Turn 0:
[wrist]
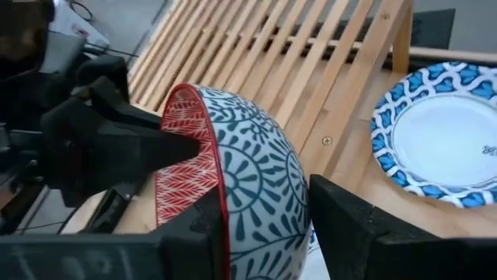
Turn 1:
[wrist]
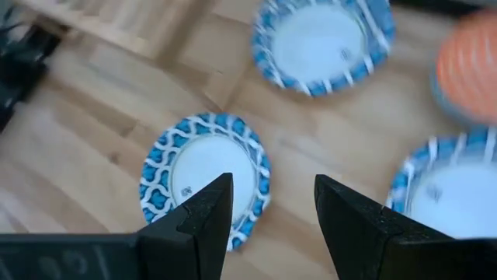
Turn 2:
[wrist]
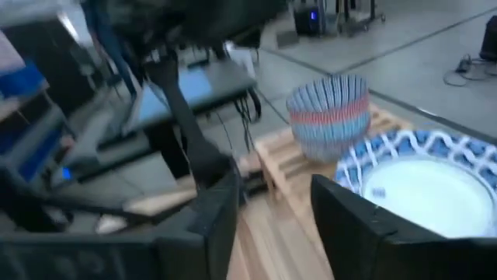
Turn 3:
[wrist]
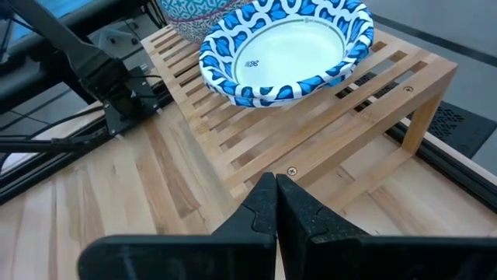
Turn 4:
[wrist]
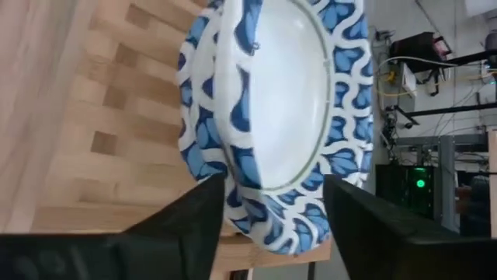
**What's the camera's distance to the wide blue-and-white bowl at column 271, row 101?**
20.5 centimetres from the camera.

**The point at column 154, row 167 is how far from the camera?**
Approximately 15.9 centimetres.

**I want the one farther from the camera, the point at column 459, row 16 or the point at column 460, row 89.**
The point at column 459, row 16 is deeper.

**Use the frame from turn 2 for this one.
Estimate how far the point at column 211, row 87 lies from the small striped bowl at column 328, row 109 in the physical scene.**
That's roughly 66.1 centimetres.

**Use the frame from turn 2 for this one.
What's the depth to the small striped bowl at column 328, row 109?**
Looks like 32.7 centimetres.

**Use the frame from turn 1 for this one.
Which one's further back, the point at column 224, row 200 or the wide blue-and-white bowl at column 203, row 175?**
The wide blue-and-white bowl at column 203, row 175 is further.

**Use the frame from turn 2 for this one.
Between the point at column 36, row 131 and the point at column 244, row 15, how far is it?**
~269.6 centimetres

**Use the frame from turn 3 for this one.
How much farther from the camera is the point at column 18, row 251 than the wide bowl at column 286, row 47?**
About 15.8 centimetres.

